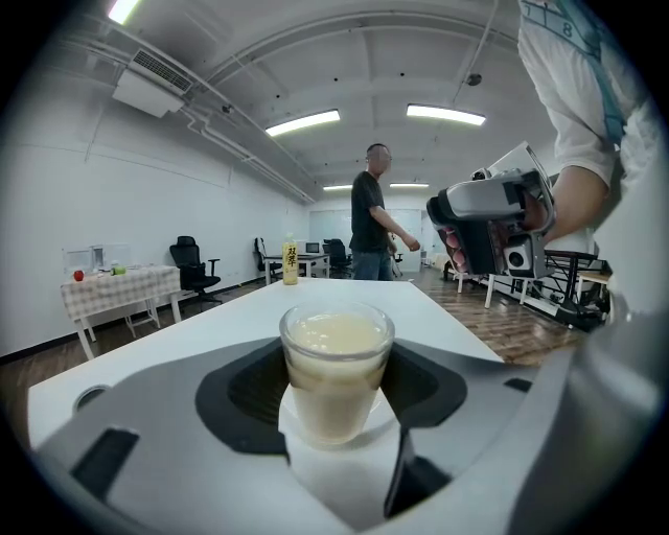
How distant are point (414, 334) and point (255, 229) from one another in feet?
13.227

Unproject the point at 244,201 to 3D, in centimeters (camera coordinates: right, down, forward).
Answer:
(-201.6, -144.5, 312.9)

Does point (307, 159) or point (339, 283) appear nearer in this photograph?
point (339, 283)

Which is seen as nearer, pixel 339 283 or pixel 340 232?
pixel 339 283

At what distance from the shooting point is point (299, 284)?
0.652 meters

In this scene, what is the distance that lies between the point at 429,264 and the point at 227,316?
649.9 centimetres

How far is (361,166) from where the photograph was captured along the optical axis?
4692mm

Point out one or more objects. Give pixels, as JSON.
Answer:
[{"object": "cup", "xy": [335, 368]}]

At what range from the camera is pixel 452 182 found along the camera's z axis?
4.467m

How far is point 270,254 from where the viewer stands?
4183 millimetres

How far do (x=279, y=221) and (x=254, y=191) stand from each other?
48.86 inches

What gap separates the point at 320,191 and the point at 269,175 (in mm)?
2539

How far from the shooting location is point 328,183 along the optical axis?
18.208 feet

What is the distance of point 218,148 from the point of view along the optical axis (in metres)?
2.225

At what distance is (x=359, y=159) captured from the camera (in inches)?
168.61

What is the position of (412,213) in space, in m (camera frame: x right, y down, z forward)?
(2.855, -1.885, 5.258)

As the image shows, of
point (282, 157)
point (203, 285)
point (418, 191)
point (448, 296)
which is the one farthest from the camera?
point (418, 191)

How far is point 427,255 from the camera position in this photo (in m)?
5.478
